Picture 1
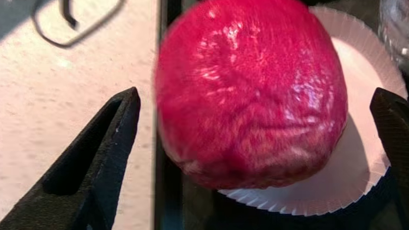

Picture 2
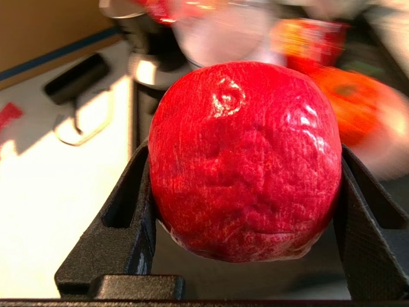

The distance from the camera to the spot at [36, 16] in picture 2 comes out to 434 millimetres.
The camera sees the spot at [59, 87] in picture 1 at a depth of 260 millimetres.
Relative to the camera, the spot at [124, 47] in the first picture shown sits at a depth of 248 millimetres.
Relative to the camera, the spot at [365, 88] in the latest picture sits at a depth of 236 millimetres.
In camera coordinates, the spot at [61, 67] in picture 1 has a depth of 266 millimetres.
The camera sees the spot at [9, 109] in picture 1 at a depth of 272 millimetres.
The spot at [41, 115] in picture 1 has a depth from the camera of 257 millimetres.
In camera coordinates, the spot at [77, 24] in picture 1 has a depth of 275 millimetres.
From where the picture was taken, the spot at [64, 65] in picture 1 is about 266 millimetres away.
